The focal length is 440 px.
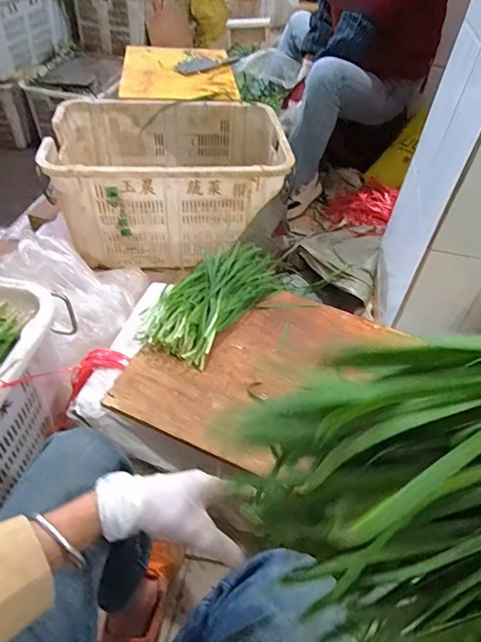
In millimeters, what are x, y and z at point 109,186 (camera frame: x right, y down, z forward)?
(-341, -351, 1140)

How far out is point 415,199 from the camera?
1032mm

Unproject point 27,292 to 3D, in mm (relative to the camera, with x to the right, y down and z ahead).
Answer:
(-383, -51, 786)

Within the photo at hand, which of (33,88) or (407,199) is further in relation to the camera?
(33,88)

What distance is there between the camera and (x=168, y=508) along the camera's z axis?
38.3 centimetres

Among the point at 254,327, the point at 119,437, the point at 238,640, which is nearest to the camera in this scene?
the point at 238,640

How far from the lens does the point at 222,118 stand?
148.5 centimetres

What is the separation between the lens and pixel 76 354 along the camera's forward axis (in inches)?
37.18

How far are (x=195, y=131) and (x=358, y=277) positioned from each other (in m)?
0.756

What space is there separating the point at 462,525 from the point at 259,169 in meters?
1.044

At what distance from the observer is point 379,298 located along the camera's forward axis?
120.7 cm

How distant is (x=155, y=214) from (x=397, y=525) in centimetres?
112.5

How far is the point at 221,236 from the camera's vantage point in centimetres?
133.2

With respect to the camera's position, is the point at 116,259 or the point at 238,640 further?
the point at 116,259

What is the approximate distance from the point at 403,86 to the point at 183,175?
96.7 centimetres

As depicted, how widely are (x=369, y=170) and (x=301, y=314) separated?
110.3 centimetres

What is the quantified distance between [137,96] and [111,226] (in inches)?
22.02

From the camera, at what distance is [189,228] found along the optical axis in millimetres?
1303

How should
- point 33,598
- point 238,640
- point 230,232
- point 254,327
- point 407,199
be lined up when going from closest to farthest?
point 33,598 < point 238,640 < point 254,327 < point 407,199 < point 230,232

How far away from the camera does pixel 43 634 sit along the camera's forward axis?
1.289 feet

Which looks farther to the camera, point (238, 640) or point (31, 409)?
point (31, 409)

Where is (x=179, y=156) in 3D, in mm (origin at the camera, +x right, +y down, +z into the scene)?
(-217, -586, 1553)

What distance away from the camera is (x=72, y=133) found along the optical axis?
53.83 inches
